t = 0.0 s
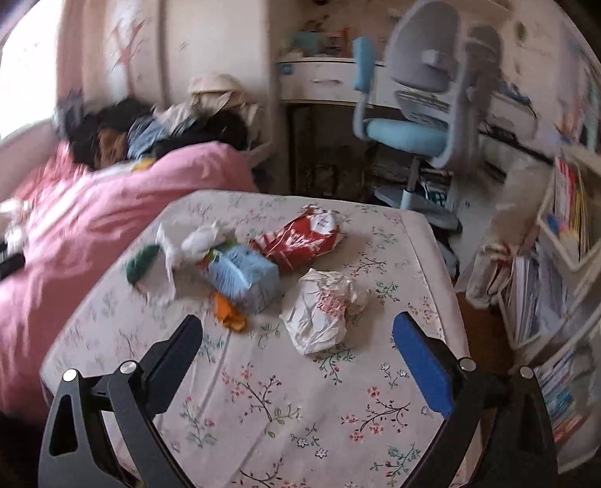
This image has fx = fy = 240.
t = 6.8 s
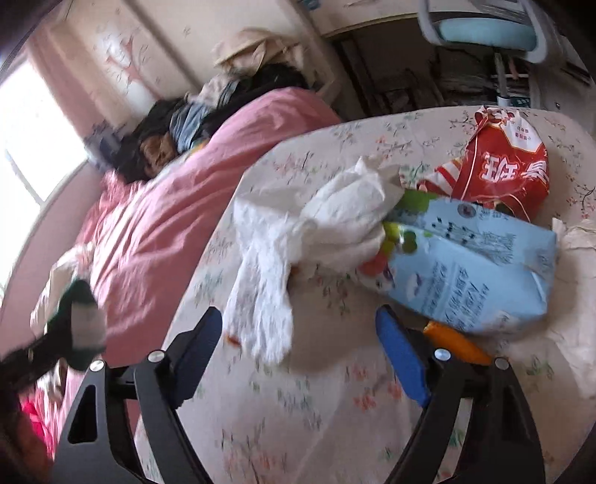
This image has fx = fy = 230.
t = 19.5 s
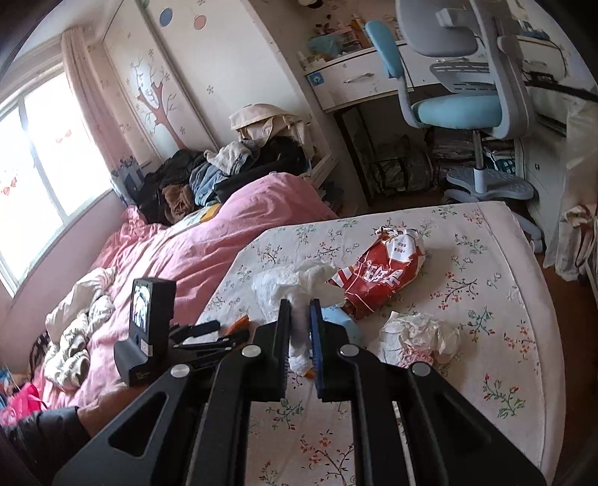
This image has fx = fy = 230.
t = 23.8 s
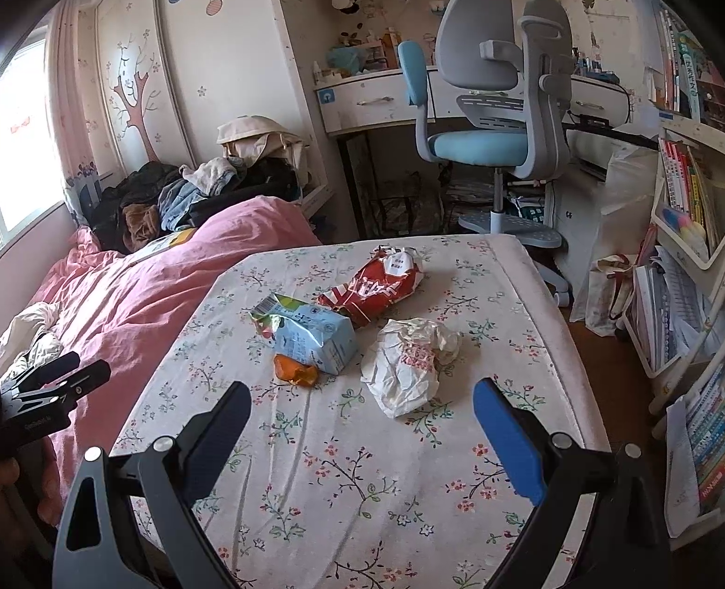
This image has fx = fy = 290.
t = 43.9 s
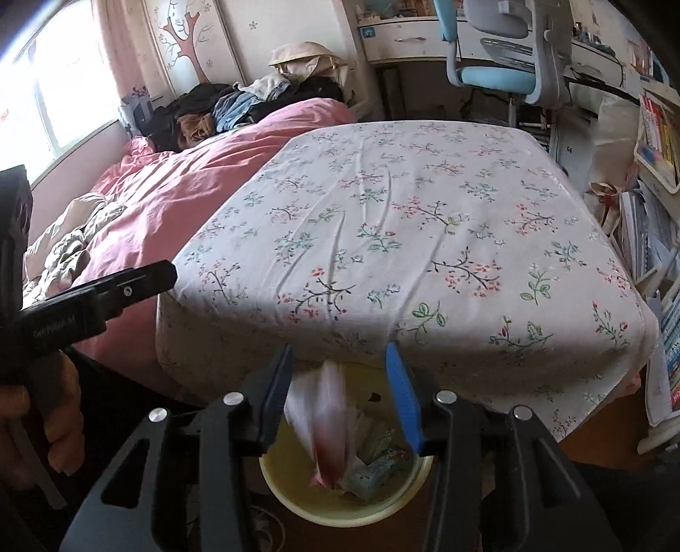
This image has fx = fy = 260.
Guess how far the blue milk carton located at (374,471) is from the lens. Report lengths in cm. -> The camera is 36.8 cm from the blue milk carton located at (374,471).
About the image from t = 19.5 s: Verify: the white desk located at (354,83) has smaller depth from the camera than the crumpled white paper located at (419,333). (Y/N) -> N
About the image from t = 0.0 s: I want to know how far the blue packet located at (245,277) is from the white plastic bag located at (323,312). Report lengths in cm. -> Around 8.5 cm, point to point.
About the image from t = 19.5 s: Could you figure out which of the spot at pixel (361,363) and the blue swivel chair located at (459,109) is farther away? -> I think the blue swivel chair located at (459,109).
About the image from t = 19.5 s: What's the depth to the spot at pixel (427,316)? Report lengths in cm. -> The spot at pixel (427,316) sits about 20.6 cm away.
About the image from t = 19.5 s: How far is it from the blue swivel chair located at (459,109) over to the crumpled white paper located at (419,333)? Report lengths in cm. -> Around 52.8 cm.
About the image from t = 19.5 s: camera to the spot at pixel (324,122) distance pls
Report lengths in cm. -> Roughly 88.1 cm from the viewpoint.
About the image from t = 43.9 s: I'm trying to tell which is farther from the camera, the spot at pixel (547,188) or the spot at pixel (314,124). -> Farther: the spot at pixel (314,124)
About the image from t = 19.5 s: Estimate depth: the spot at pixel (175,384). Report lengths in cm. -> I'd estimate 5.3 cm.
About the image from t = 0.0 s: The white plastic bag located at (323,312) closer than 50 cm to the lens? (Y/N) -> Y
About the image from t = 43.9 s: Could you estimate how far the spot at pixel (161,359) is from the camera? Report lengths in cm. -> 29.4 cm from the camera.
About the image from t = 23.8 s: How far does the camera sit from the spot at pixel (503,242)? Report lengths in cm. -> Depth: 39.5 cm.
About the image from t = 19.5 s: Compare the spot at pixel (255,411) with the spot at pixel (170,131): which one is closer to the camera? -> The spot at pixel (255,411) is closest.
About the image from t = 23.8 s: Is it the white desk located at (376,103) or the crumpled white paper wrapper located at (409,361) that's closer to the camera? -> The crumpled white paper wrapper, it seems.
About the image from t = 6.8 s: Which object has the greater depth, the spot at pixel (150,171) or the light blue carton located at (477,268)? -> The spot at pixel (150,171), by depth.
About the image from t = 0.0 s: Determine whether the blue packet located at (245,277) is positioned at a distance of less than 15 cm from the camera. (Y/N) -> N
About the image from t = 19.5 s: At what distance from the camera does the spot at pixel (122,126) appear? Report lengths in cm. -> The camera is 113.1 cm from the spot at pixel (122,126).
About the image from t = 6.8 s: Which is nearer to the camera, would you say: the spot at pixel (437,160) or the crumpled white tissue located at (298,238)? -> The crumpled white tissue located at (298,238) is the nearer one.
